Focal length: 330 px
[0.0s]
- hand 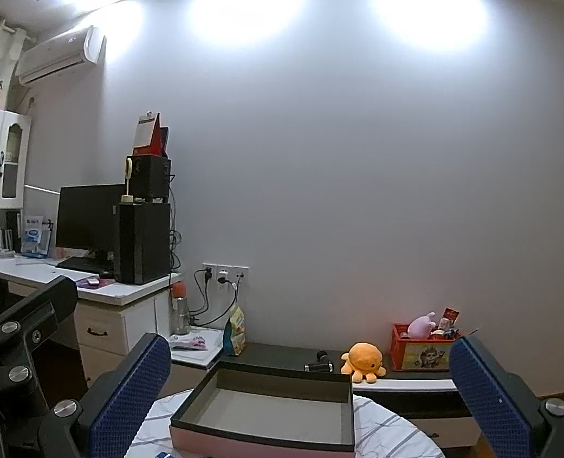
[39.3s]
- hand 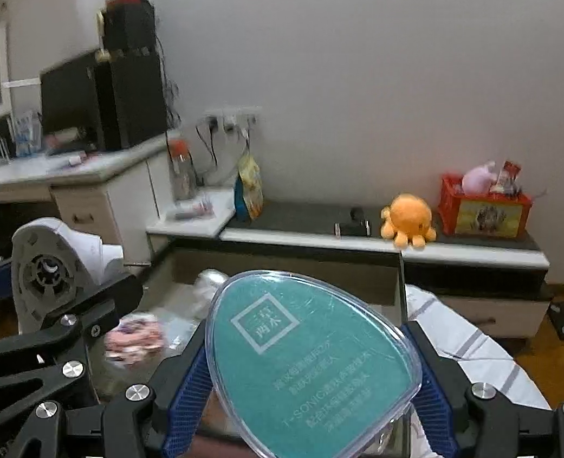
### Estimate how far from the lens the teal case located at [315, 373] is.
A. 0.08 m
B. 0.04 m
A. 0.08 m

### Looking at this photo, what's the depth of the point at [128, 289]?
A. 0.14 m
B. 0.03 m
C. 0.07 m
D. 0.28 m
A. 0.14 m

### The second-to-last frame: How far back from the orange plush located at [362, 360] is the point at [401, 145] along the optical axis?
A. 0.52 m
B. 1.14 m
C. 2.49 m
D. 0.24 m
D. 0.24 m

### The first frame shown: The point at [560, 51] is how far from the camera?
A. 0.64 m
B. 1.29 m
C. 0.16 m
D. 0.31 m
B. 1.29 m

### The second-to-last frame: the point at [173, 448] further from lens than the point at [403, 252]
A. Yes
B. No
B. No

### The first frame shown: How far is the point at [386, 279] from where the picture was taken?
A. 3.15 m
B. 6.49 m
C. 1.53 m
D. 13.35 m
C. 1.53 m

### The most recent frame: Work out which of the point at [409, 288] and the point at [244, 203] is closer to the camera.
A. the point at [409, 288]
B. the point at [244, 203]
A. the point at [409, 288]

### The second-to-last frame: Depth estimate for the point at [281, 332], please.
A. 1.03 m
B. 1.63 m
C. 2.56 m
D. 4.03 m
B. 1.63 m

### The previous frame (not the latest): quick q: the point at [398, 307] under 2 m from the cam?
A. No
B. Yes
B. Yes

